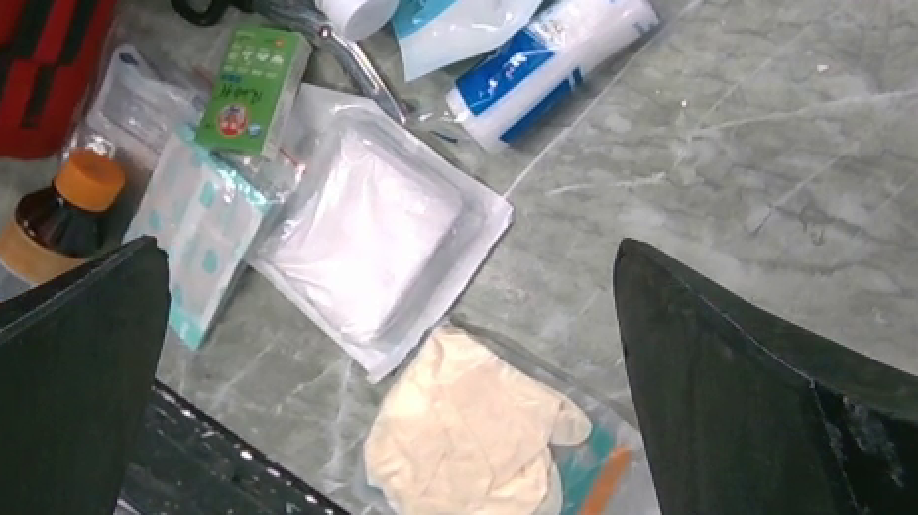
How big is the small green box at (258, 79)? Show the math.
Actual span ≈ 5.7 cm
Edge pixels: (232, 151), (277, 30)
Span in the image = √((277 − 232)² + (151 − 30)²) = 129 px
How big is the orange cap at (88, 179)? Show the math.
Actual span ≈ 2.8 cm
Edge pixels: (64, 163), (115, 197)
Span in the image = √((115 − 64)² + (197 − 163)²) = 61 px
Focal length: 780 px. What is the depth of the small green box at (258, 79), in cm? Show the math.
Distance from the camera = focal length × actual span ÷ span in the image = 780 × 5.7 ÷ 129 = 34.5 cm
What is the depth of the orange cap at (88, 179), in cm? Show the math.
Distance from the camera = focal length × actual span ÷ span in the image = 780 × 2.8 ÷ 61 = 35.8 cm
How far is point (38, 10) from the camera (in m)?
0.360
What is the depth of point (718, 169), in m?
0.288
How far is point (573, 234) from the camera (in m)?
0.309
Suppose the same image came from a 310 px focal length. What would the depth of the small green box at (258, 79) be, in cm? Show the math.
Distance from the camera = focal length × actual span ÷ span in the image = 310 × 5.7 ÷ 129 = 13.7 cm
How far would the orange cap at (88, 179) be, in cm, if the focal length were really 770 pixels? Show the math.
Distance from the camera = focal length × actual span ÷ span in the image = 770 × 2.8 ÷ 61 = 35.3 cm
